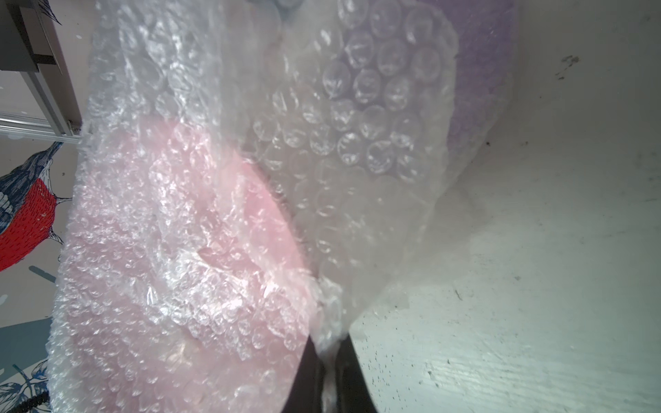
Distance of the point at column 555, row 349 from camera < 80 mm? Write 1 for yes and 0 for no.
0
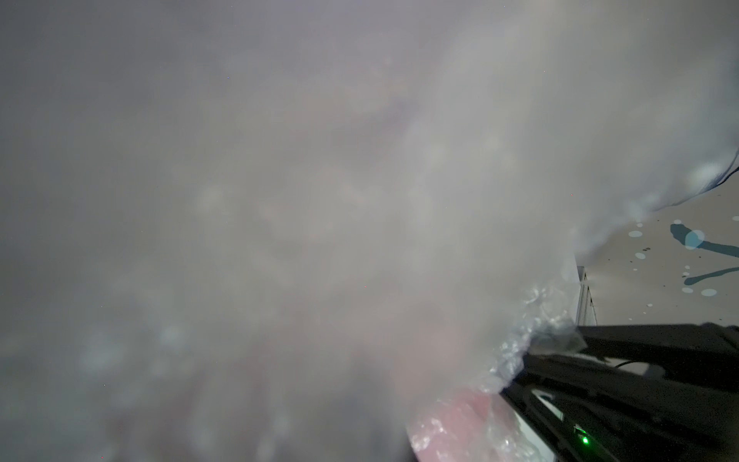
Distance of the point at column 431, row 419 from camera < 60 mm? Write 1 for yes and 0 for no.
0
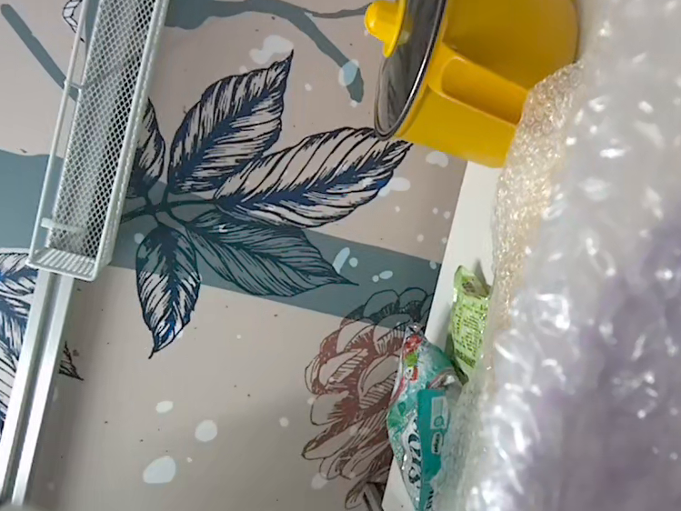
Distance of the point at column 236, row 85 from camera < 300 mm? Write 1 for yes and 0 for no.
0
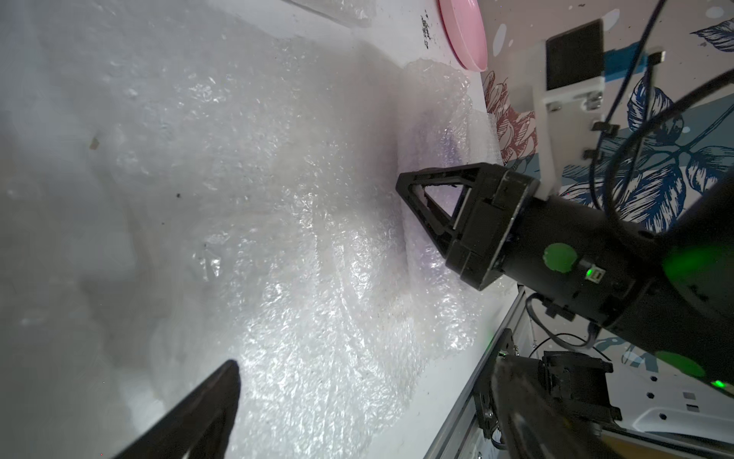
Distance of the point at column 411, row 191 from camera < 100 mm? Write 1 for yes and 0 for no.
0
